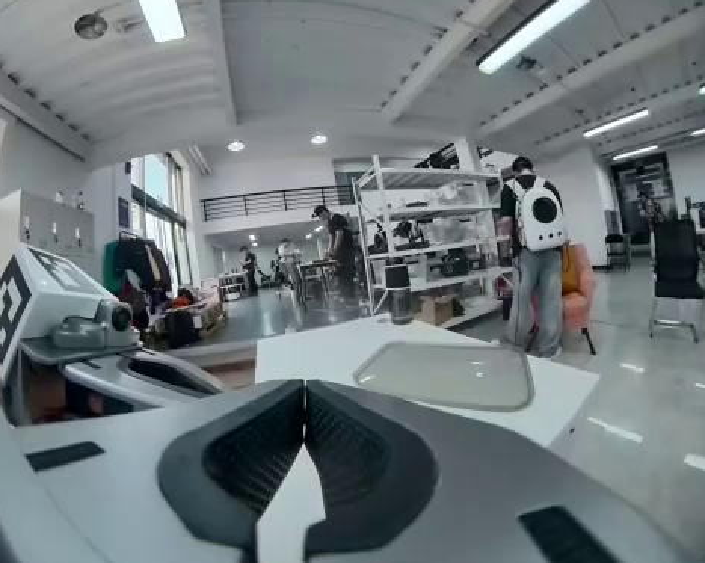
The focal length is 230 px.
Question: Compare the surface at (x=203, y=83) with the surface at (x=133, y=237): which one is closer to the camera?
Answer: The surface at (x=203, y=83)

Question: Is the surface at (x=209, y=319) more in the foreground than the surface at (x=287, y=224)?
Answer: Yes

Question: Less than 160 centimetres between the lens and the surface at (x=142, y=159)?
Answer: No

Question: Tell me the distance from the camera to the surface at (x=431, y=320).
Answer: 242 centimetres

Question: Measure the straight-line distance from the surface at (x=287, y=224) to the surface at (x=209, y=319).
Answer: 321 centimetres

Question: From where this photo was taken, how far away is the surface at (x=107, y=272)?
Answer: 183 centimetres

